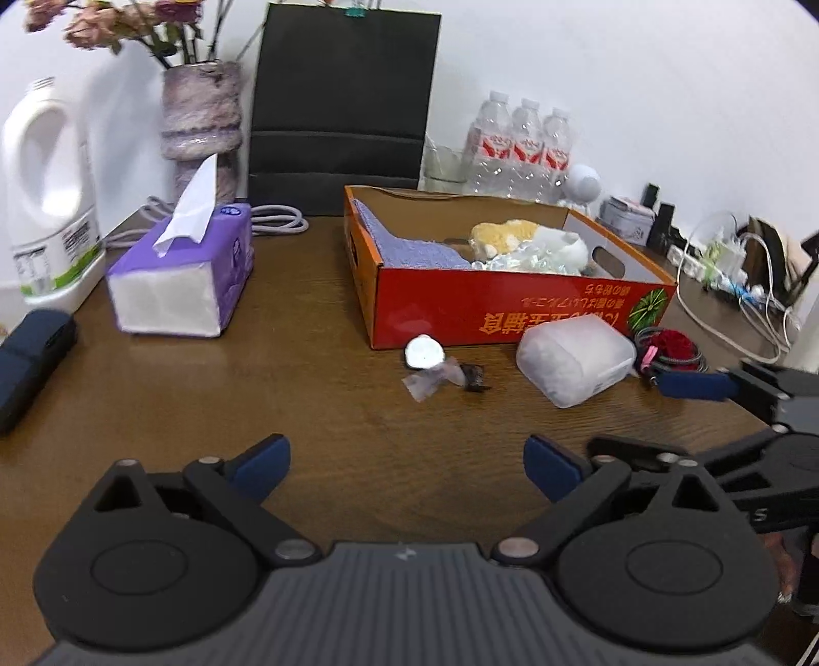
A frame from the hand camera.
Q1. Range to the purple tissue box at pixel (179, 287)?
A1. 24.9 cm

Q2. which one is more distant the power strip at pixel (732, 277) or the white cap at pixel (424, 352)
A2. the power strip

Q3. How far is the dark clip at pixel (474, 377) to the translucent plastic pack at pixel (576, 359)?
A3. 7.6 cm

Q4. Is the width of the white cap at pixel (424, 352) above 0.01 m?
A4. yes

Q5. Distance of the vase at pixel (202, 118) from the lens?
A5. 41.4 cm

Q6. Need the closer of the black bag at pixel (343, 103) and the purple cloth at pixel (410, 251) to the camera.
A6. the purple cloth

